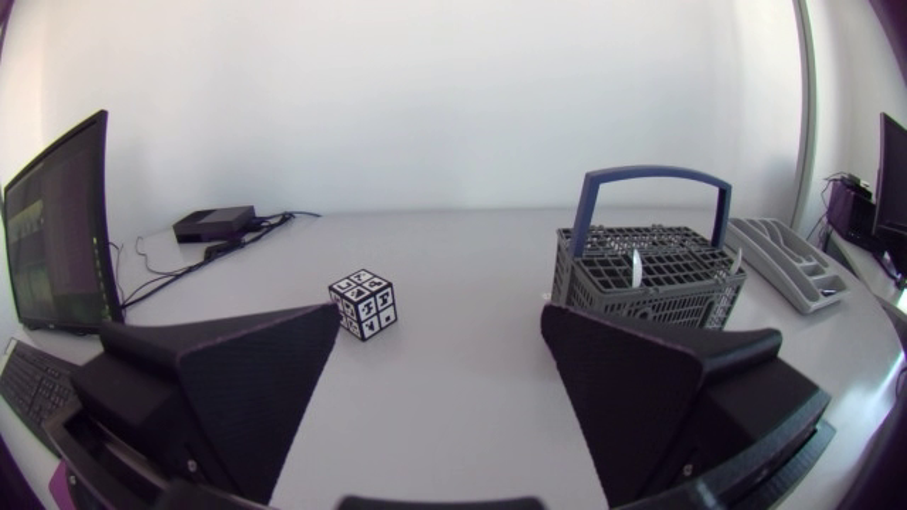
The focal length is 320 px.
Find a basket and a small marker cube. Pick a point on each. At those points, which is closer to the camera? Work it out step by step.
Basket: at (688, 292), depth ≈ 24.2 cm
Small marker cube: at (360, 292), depth ≈ 37.6 cm
Comparison: 24.2 < 37.6
Answer: basket
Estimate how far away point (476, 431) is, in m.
0.256
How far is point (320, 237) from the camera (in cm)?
69.0
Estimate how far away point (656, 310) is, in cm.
25.5
